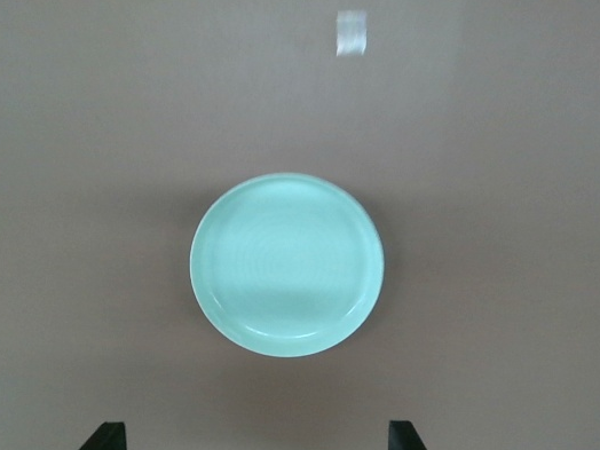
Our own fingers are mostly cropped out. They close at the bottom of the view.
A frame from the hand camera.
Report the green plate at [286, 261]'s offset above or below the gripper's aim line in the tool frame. Up 4.0 centimetres
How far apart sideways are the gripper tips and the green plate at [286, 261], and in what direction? Right 1.0 centimetres
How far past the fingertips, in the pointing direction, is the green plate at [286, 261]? 27.9 centimetres
